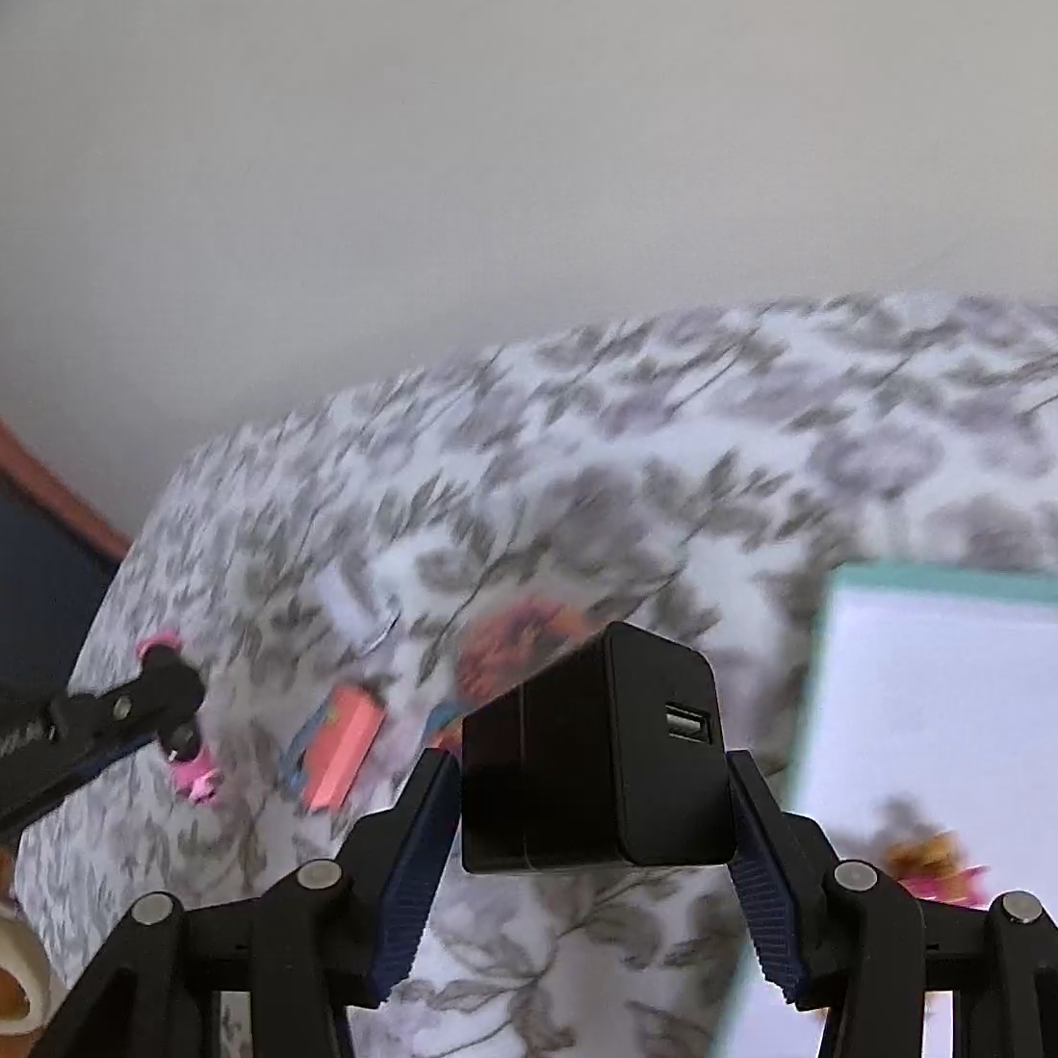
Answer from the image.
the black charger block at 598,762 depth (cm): 9.2
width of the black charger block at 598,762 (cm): 3.7
